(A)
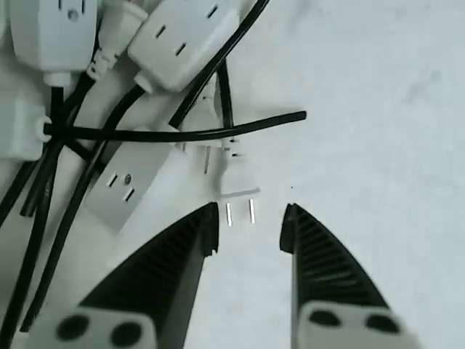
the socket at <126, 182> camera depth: 151 millimeters
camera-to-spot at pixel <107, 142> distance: 161 millimeters
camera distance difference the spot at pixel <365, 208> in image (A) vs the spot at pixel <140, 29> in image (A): 41 millimeters
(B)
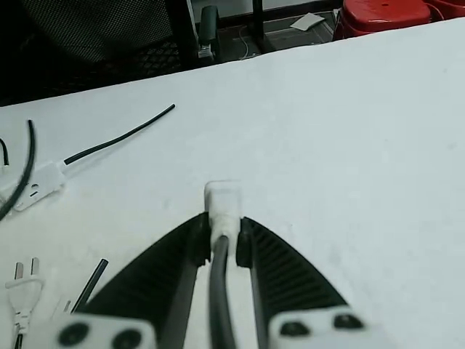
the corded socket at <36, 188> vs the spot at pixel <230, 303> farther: the corded socket at <36, 188>
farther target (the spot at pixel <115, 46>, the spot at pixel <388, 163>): the spot at pixel <115, 46>
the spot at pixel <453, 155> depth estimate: 269 millimeters
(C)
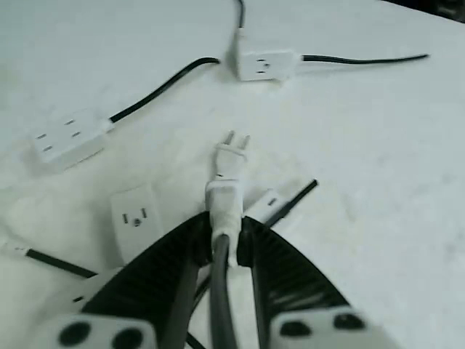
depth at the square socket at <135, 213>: 216 millimeters
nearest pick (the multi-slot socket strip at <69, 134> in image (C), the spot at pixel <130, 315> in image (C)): the spot at pixel <130, 315> in image (C)
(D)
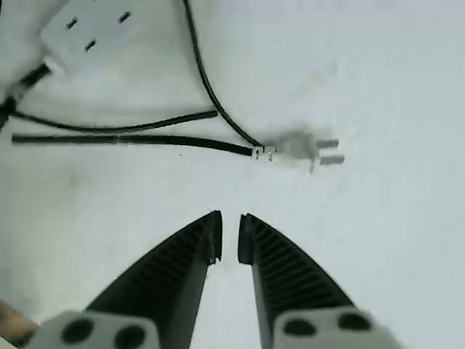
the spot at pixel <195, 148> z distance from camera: 200 millimeters
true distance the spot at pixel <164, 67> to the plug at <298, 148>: 94 millimeters
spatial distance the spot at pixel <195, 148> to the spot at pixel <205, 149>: 6 millimeters
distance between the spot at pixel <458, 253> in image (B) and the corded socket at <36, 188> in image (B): 339 millimeters
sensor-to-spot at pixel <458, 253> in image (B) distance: 218 millimeters
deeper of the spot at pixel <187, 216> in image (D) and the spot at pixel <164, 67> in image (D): the spot at pixel <187, 216> in image (D)
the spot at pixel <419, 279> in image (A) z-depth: 202 millimeters
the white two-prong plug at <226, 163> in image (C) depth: 250 millimeters
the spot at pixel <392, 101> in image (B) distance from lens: 320 millimeters
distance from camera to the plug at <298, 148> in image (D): 209 millimeters
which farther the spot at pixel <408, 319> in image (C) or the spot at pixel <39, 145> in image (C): the spot at pixel <39, 145> in image (C)
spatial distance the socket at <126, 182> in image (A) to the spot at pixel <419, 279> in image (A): 182 millimeters
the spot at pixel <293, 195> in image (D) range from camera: 219 millimeters
